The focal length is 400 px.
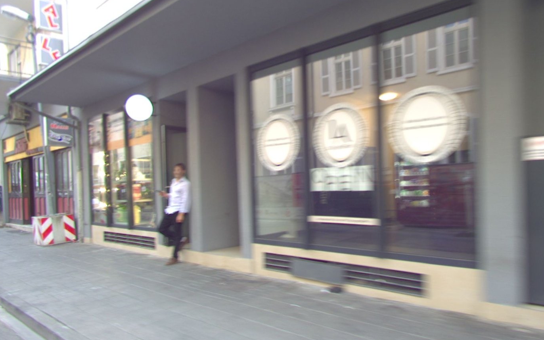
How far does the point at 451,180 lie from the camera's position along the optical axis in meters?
9.63

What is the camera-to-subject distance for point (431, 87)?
4.09 meters

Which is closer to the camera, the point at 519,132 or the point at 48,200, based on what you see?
the point at 519,132

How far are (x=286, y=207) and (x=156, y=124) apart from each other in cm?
332

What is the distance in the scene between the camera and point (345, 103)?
15.9 ft

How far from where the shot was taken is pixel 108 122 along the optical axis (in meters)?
9.89

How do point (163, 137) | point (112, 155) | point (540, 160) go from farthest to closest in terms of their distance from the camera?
point (112, 155)
point (163, 137)
point (540, 160)

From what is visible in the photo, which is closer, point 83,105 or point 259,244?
point 259,244

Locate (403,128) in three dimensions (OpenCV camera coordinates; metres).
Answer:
(1.46, -0.45, 4.31)

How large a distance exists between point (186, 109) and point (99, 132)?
3.08 m

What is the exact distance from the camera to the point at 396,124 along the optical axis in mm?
4355

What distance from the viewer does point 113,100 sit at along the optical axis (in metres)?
9.76

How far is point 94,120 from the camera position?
35.2 ft

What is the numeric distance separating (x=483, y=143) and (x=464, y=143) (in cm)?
18

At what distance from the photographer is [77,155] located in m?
11.1

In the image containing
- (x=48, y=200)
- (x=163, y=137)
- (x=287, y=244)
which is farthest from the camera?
(x=48, y=200)

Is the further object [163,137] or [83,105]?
[83,105]

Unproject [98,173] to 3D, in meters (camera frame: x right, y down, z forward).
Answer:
(-4.60, 0.11, 11.02)

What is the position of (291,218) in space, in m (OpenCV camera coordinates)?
(0.34, 0.82, 6.78)

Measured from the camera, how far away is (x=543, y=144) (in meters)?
3.40

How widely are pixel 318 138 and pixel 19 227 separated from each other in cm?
1528

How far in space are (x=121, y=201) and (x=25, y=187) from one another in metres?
7.27

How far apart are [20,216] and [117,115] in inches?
392
